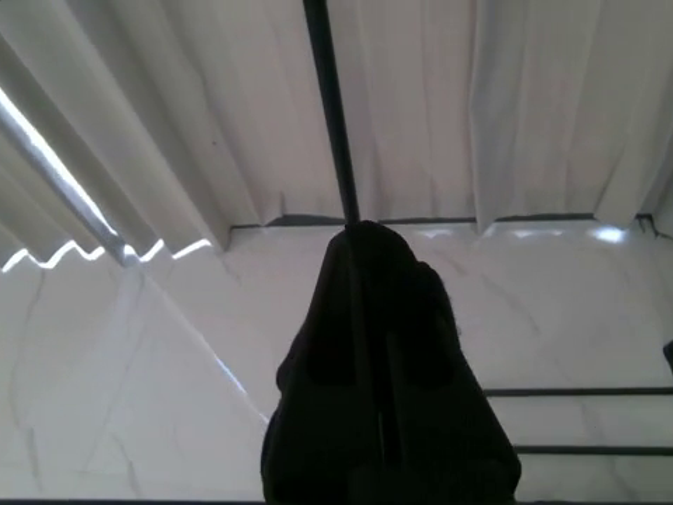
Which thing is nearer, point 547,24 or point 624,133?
point 547,24

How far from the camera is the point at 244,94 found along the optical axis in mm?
1233

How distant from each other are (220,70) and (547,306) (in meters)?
1.11

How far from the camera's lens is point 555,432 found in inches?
43.90

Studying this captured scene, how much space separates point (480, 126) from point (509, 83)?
5.16 inches

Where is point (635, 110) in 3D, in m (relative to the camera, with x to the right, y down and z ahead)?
(0.764, -0.364, 1.174)

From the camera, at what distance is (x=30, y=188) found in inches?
54.40

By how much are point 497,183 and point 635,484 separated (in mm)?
839

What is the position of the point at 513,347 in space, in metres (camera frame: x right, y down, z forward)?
(0.491, 0.263, 1.269)

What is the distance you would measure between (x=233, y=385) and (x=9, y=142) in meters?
0.92

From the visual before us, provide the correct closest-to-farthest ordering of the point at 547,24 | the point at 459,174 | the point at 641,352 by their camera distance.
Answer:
the point at 547,24 < the point at 641,352 < the point at 459,174

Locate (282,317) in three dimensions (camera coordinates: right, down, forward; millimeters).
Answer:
(-170, 208, 1441)

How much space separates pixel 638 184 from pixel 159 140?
1333mm

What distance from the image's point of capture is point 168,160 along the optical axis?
127.7 centimetres

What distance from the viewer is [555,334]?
127.2 cm

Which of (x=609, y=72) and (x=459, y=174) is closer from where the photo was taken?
(x=609, y=72)

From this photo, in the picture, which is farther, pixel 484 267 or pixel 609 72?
pixel 484 267

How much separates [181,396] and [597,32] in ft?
4.67

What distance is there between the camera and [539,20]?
101.6cm

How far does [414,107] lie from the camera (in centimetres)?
122.8

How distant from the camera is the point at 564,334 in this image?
1268 mm

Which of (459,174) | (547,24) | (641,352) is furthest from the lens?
(459,174)

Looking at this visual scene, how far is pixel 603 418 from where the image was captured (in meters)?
1.11
